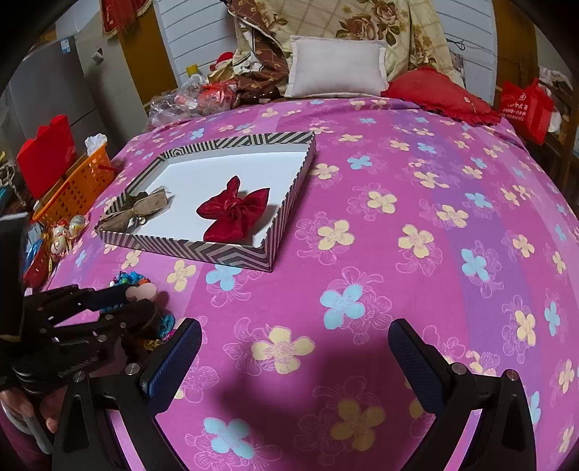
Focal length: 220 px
depth of pixel column 400, row 204 ... 23.0 cm
pixel column 439, row 277 z-depth ... 16.8 cm
farther from lens, pixel column 308, row 404 or pixel column 144, row 142 ... pixel column 144, row 142
pixel column 337, row 309 vs pixel column 292, row 371 nearer camera ... pixel column 292, row 371
pixel column 226, row 139 observed depth ... 33.5 cm
Euclidean pixel column 439, row 277–pixel column 226, row 139 ... 37.0 cm
pixel column 292, row 371 ↔ pixel column 337, row 309 distance ... 5.9 cm
